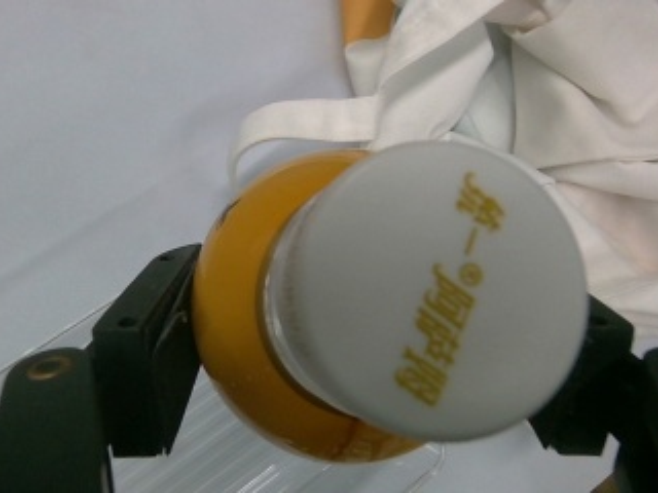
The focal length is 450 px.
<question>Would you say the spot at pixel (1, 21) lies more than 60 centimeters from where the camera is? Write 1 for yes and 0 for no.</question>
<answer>0</answer>
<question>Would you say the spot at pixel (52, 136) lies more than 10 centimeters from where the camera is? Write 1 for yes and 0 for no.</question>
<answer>1</answer>
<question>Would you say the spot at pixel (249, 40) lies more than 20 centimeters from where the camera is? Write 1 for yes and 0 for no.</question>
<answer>1</answer>
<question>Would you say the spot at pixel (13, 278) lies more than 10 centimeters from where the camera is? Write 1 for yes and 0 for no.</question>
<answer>1</answer>
